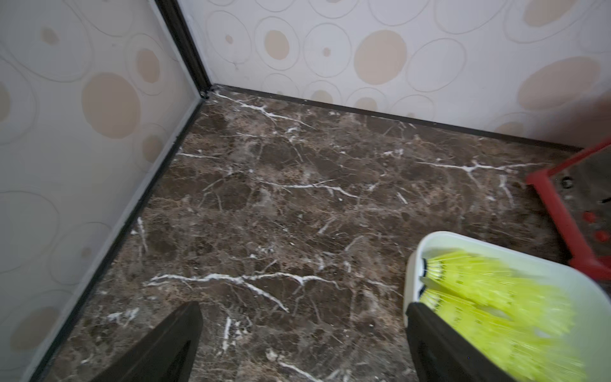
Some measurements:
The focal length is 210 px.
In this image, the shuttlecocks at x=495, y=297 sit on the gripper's right.
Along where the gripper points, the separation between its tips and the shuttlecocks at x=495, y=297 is 13.7 centimetres.
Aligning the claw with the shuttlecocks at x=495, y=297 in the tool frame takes 26.6 centimetres to the right and 16.7 centimetres down.
